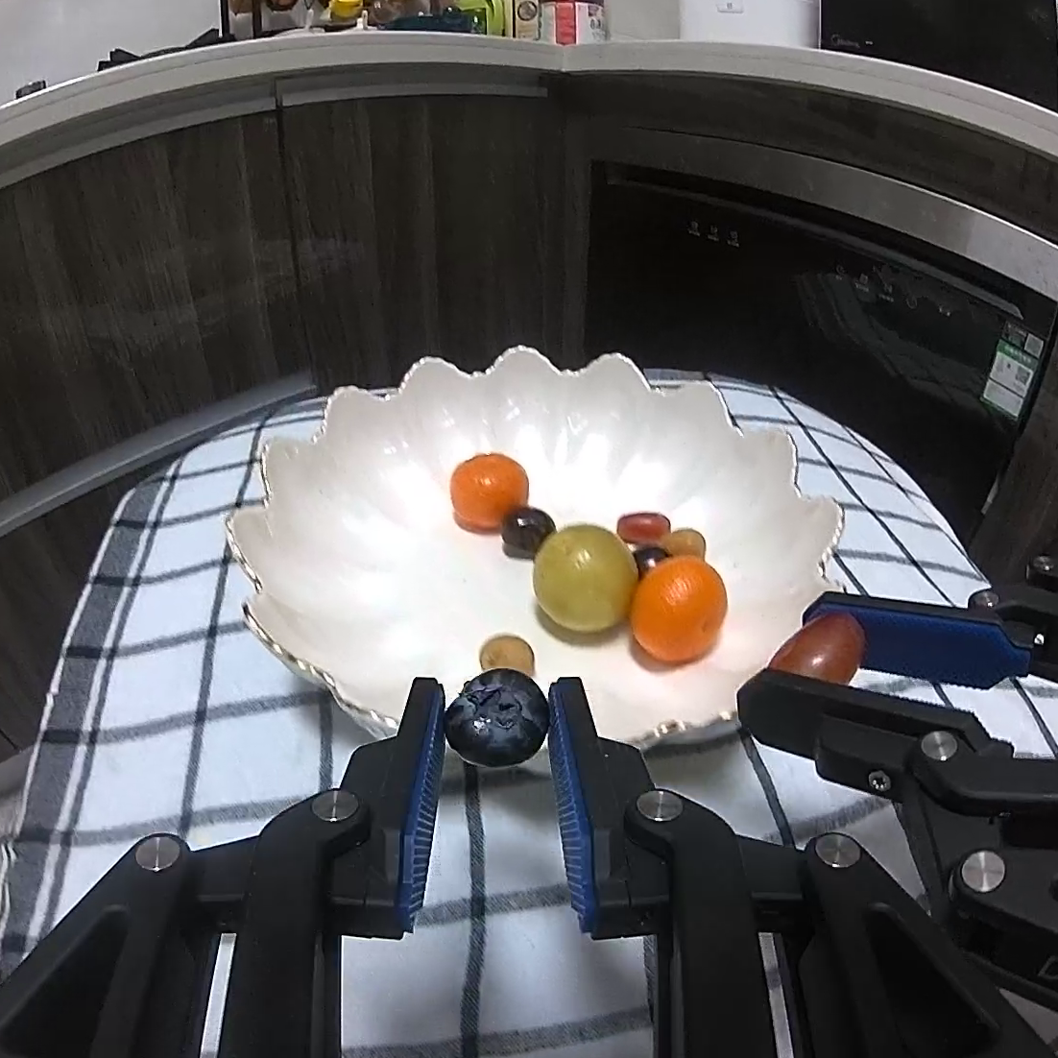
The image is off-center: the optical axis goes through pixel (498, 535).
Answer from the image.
Relative to the camera, where is the dark blueberry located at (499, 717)? Axes are x right, y down, z forward; units are centimetres. Answer: [0.1, 3.4, 11.4]
